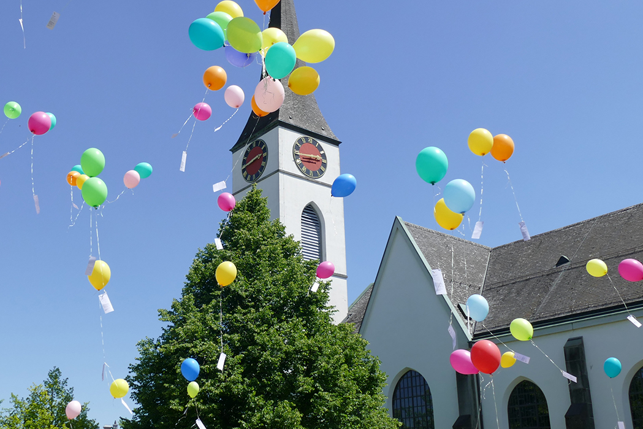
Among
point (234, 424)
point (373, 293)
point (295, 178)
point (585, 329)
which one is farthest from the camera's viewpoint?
point (295, 178)

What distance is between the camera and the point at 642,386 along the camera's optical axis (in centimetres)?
2170

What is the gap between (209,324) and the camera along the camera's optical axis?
20.4 meters

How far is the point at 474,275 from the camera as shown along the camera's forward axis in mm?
30329

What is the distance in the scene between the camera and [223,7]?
9.30 meters

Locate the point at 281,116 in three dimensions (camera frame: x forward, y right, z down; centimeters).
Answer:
(3834, -248, -574)

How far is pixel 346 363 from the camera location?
75.1 ft

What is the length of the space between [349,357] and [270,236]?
5.21 metres

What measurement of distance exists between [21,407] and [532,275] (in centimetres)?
2746

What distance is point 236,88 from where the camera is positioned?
34.7ft

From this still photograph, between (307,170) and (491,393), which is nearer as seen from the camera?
(491,393)

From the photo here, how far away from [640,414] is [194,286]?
15.2 metres

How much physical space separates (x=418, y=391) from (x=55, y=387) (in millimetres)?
21052

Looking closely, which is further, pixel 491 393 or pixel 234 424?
pixel 491 393

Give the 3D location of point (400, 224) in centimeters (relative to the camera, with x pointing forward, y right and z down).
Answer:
(3013, 352, 51)

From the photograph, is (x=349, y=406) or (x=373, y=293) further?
(x=373, y=293)

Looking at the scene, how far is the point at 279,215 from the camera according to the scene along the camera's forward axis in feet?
117

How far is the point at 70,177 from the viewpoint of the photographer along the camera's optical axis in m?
11.4

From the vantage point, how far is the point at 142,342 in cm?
2287

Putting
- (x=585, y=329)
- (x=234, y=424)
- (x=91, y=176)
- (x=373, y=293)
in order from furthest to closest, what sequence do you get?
(x=373, y=293) > (x=585, y=329) > (x=234, y=424) > (x=91, y=176)

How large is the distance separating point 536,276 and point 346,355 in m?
9.56

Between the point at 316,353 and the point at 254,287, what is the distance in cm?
307

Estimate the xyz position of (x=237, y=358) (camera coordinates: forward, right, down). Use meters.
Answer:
(19.51, -2.61, 4.44)
